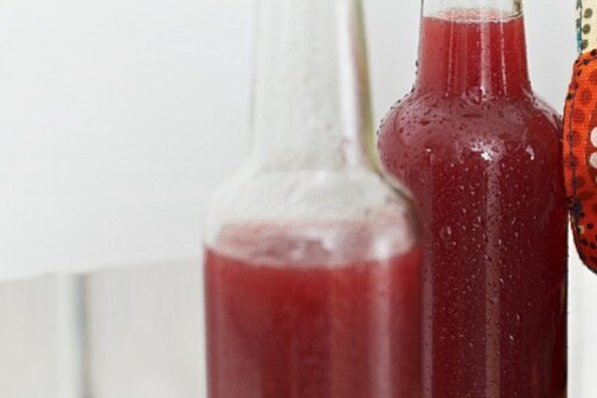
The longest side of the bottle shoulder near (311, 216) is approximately 0.055m.
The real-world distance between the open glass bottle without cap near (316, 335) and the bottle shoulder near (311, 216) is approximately 0.031m.
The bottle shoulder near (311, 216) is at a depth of 0.624m.
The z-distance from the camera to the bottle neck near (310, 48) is 0.615m.
